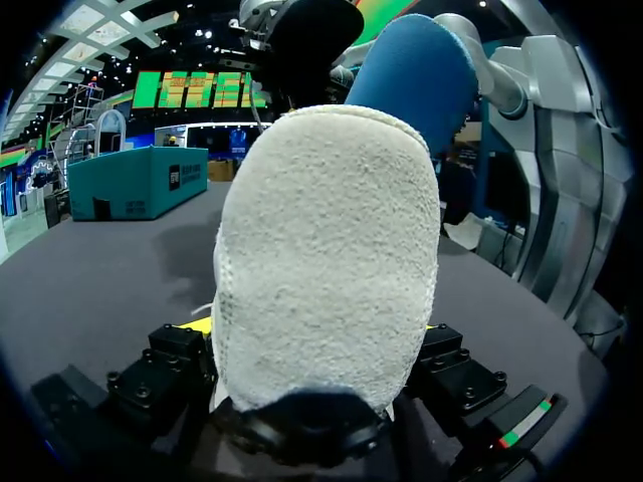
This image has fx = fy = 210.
Find the distance between the surface at column 186, row 251 and the camera.
=> 23.1 cm
Guess how far the surface at column 136, row 236 is from the lens.
=> 24.7 cm
From the camera, how far is the surface at column 202, row 119?
=> 421.4 cm
Report the depth difference of the surface at column 171, row 236 with respect to the surface at column 294, row 165.
=> 22.0 cm
